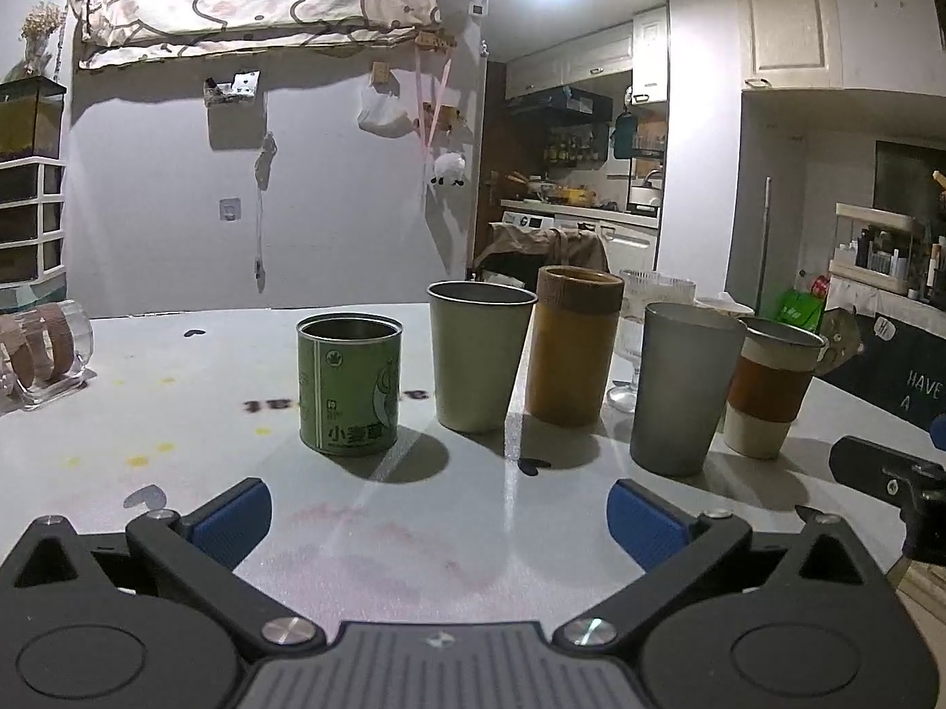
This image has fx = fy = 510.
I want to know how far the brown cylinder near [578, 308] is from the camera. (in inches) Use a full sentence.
The camera is separated from the brown cylinder near [578, 308] by 15.3in.
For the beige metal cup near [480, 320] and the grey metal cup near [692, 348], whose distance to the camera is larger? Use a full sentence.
Depth comparison of the beige metal cup near [480, 320] and the grey metal cup near [692, 348]: the farther is the beige metal cup.
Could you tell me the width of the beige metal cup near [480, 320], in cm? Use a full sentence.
The span of the beige metal cup near [480, 320] from edge to edge is 6.6cm.
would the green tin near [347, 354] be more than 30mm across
yes
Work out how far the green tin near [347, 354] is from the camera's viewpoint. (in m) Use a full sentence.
The camera sees the green tin near [347, 354] at a depth of 0.328m.
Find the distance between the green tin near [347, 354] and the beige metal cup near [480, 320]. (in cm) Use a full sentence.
Going straight from the green tin near [347, 354] to the beige metal cup near [480, 320] covers 9.7cm.
